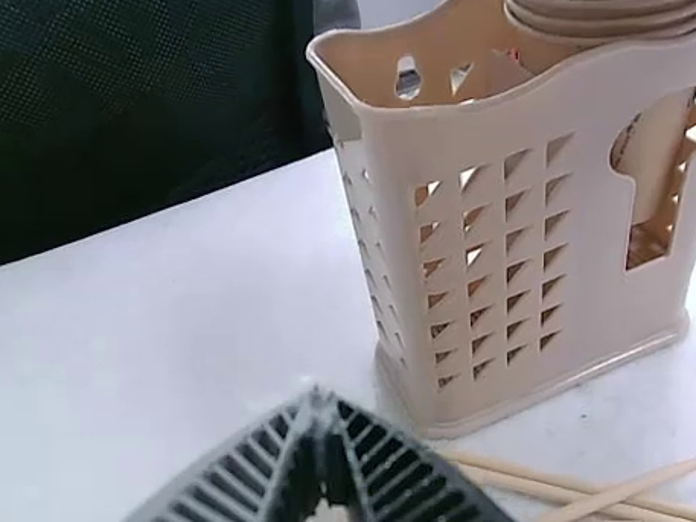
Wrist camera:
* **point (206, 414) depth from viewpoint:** 0.293 meters
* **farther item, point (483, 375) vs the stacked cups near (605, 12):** Point (483, 375)
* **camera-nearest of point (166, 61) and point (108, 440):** Point (108, 440)
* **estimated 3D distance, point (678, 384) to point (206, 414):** 0.190 meters
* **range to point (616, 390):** 0.270 meters
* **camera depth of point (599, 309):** 0.275 meters
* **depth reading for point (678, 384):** 0.268 meters
